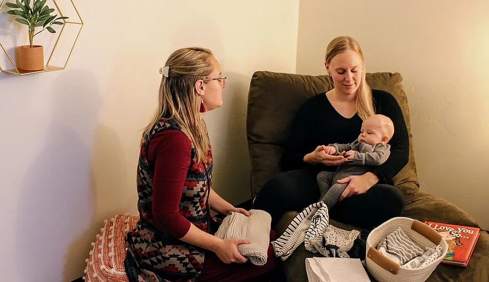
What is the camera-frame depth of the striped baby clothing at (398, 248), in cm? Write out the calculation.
Opposite edges: (385, 236), (412, 259)
Actual size parallel to the image plane ≈ 11.5 cm
Apparent size = √((412 - 385)² + (259 - 236)²) = 35 px
Focal length ≈ 460 px
Depth = focal length · actual size / apparent size = 460 · 11.5 / 35 = 151.1 cm
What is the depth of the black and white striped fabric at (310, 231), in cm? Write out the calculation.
Opposite edges: (271, 242), (354, 242)
Actual size parallel to the image plane ≈ 29.0 cm
Apparent size = 354 - 271 = 83 px
Depth = focal length · actual size / apparent size = 460 · 29.0 / 83 = 160.7 cm
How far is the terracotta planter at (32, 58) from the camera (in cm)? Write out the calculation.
Opposite edges: (29, 45), (29, 71)
Actual size parallel to the image plane ≈ 8.2 cm
Apparent size = 71 - 45 = 26 px
Depth = focal length · actual size / apparent size = 460 · 8.2 / 26 = 145.1 cm
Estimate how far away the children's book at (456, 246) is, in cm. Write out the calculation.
Opposite edges: (431, 228), (479, 228)
Actual size parallel to the image plane ≈ 16.3 cm
Apparent size = 479 - 431 = 48 px
Depth = focal length · actual size / apparent size = 460 · 16.3 / 48 = 156.2 cm
